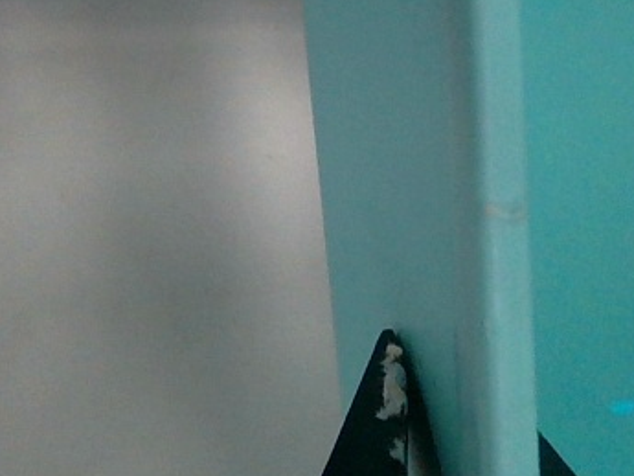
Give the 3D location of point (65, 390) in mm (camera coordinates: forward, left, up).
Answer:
(306, 100, -60)

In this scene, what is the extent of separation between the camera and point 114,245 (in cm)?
33.5

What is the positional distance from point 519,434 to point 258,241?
0.28 meters

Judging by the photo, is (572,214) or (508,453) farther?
(572,214)

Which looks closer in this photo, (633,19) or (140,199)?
(633,19)

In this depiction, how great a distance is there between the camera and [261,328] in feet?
1.08

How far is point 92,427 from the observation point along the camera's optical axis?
302 mm

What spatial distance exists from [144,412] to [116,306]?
0.154 feet

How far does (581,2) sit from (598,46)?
10mm

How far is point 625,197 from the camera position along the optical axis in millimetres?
162

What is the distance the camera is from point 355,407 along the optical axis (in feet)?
0.26

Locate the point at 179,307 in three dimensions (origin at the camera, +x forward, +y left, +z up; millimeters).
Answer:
(327, 59, -30)

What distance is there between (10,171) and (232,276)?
0.357 feet

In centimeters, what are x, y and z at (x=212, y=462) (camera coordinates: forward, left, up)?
(30.4, 4.1, -8.9)

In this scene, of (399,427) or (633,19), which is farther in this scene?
(633,19)

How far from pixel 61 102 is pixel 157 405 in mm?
146

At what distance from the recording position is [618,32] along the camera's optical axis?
0.513 feet

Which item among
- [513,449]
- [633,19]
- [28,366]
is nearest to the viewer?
[513,449]

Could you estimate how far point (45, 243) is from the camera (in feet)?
1.09

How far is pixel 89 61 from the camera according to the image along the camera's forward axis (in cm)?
35.2

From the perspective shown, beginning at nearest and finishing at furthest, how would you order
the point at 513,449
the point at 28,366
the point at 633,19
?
the point at 513,449, the point at 633,19, the point at 28,366

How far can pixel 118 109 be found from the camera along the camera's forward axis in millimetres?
351
